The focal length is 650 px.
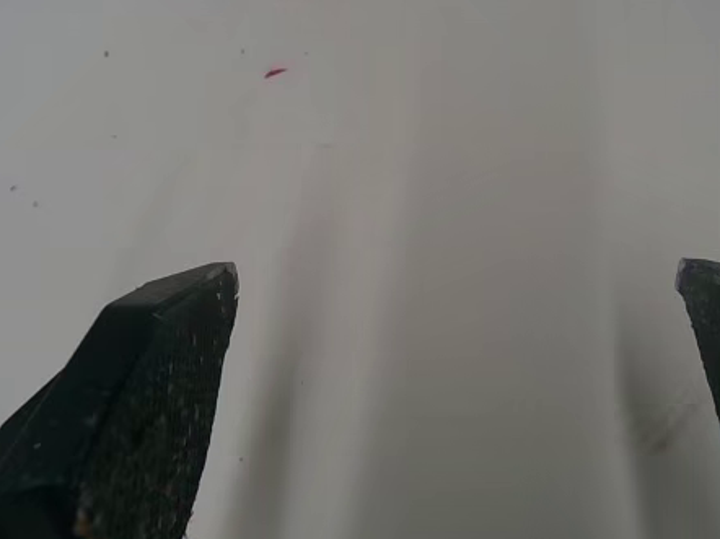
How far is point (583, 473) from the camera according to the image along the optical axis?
0.445 ft

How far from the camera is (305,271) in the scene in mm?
172

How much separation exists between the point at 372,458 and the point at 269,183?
0.273ft

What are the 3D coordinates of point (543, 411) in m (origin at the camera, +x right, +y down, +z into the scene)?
(0.041, 0.032, 0.143)

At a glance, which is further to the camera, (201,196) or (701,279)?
(201,196)

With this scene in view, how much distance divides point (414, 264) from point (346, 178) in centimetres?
3.4

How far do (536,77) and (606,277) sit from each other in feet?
0.21

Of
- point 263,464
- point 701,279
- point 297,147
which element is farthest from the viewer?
point 297,147

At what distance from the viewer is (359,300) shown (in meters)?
0.17

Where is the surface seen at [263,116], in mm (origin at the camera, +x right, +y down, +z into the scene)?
(-30, -47, 198)

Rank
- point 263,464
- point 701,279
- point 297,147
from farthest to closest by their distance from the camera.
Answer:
1. point 297,147
2. point 263,464
3. point 701,279

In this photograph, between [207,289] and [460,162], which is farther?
[460,162]

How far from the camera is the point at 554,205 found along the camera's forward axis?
16.2 cm

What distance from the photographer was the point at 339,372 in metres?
0.16

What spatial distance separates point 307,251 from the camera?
0.573 ft

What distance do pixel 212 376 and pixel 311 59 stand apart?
136 mm

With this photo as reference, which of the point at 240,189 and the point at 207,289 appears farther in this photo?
the point at 240,189

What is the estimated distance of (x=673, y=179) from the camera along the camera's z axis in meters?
0.16

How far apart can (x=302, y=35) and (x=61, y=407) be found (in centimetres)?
16.9

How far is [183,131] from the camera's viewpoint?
0.668ft

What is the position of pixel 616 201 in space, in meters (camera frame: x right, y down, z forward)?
(0.065, -0.017, 0.158)

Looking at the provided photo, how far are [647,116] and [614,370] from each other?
71 mm

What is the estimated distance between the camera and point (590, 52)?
17.8cm
